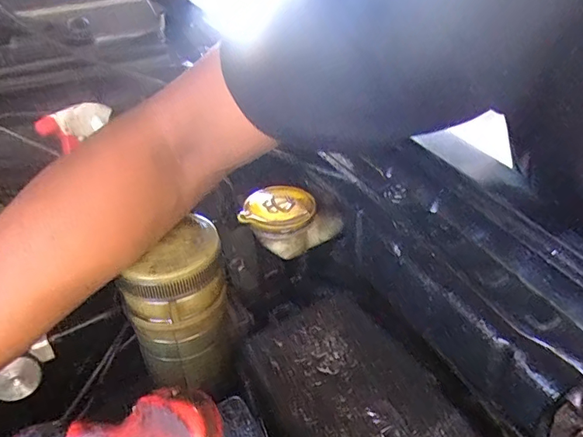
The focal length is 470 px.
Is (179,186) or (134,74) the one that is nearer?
(179,186)

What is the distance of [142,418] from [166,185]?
0.145 metres

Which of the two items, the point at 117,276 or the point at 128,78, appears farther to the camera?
the point at 128,78

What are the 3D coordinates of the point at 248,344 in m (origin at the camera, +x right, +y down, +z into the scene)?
(-0.034, 0.099, 0.367)

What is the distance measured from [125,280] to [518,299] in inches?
9.68

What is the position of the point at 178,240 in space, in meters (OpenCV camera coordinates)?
(-0.081, 0.016, 0.336)

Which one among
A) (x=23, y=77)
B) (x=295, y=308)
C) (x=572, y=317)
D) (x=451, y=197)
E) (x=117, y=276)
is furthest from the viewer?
(x=23, y=77)

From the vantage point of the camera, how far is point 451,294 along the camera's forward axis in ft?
1.083

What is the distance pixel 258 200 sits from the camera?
0.398m

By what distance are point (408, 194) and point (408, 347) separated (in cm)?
11.2

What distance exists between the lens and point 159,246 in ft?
1.069

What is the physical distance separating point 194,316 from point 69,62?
0.344 metres

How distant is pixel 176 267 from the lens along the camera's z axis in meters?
0.321

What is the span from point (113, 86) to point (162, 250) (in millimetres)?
286

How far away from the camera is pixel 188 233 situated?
343mm

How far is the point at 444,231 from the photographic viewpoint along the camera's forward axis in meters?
0.338

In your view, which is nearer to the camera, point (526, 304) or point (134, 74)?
point (526, 304)

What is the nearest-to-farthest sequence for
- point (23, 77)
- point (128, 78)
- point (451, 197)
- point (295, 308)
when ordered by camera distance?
point (451, 197) → point (295, 308) → point (23, 77) → point (128, 78)

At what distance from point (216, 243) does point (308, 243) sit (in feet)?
0.328

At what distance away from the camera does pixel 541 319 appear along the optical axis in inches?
10.69

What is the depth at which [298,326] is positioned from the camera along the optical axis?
0.372 m

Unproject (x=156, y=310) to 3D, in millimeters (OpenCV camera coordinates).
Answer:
(-95, 65, 329)

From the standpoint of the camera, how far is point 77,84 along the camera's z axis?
50.0 centimetres
